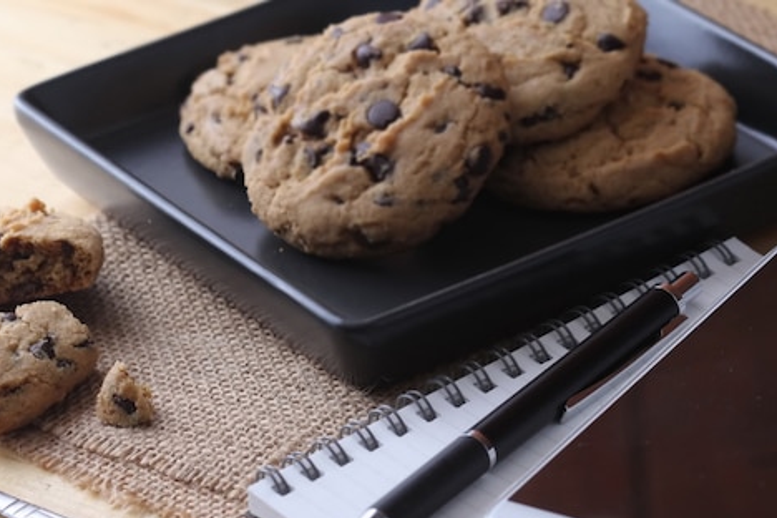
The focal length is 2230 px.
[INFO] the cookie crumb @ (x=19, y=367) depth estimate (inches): 22.7
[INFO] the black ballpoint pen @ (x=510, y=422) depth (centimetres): 53.8
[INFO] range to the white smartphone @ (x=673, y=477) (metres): 0.512
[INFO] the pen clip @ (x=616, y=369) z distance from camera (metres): 0.562
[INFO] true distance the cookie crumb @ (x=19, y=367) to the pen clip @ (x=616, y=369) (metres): 0.153
